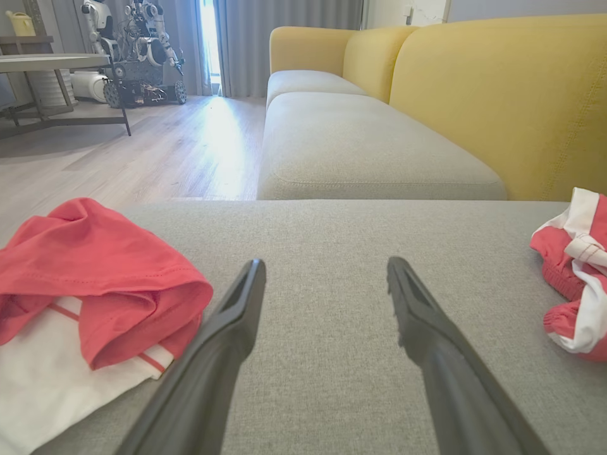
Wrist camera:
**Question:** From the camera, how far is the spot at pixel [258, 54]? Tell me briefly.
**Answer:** The spot at pixel [258, 54] lies at roughly 3423 mm from the camera.

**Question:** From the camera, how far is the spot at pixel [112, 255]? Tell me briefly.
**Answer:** The spot at pixel [112, 255] lies at roughly 228 mm from the camera.

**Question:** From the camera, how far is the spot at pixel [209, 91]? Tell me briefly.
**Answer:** The spot at pixel [209, 91] lies at roughly 3570 mm from the camera.

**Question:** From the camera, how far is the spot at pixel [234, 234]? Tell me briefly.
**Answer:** The spot at pixel [234, 234] lies at roughly 371 mm from the camera.

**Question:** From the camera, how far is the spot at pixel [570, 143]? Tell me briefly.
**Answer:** The spot at pixel [570, 143] lies at roughly 586 mm from the camera.

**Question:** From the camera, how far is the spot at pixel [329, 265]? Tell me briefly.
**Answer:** The spot at pixel [329, 265] lies at roughly 315 mm from the camera.

